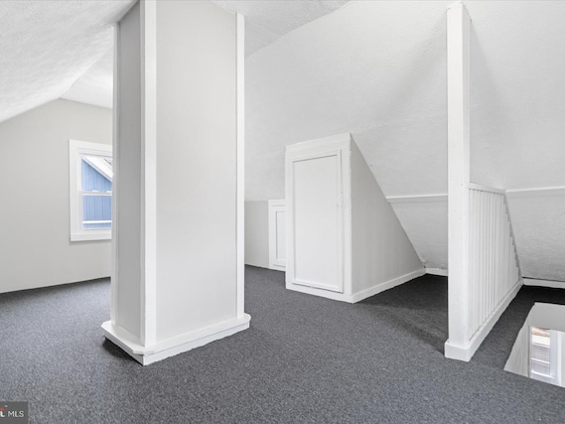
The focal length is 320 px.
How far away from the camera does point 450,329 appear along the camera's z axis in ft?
5.91

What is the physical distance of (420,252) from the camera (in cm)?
392

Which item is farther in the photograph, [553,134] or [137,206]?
[553,134]

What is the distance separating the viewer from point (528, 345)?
2.48 metres

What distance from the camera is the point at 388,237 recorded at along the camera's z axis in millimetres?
3422

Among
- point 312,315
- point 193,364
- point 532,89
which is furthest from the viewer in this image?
point 312,315

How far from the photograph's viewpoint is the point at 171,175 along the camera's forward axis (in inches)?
70.7

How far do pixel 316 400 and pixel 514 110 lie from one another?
2.15 metres

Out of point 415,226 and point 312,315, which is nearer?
point 312,315

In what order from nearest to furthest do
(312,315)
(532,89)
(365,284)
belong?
1. (532,89)
2. (312,315)
3. (365,284)

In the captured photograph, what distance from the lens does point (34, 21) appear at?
148 centimetres

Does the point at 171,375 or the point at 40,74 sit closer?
the point at 171,375

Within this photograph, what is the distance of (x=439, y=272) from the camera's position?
13.4 ft

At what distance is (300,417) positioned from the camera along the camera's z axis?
124 cm

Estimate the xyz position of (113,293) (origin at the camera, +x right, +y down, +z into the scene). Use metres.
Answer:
(-1.06, 0.51, 1.98)

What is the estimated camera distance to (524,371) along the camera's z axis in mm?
2260

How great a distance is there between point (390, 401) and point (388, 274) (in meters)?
2.17

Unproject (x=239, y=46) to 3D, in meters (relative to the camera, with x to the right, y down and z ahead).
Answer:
(-0.28, -1.10, 2.12)

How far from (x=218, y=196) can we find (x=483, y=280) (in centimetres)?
177

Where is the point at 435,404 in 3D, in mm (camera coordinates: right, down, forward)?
(633, 798, 1334)

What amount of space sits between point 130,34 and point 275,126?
163 cm

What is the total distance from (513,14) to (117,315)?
282 cm

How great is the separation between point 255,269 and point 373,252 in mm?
1886
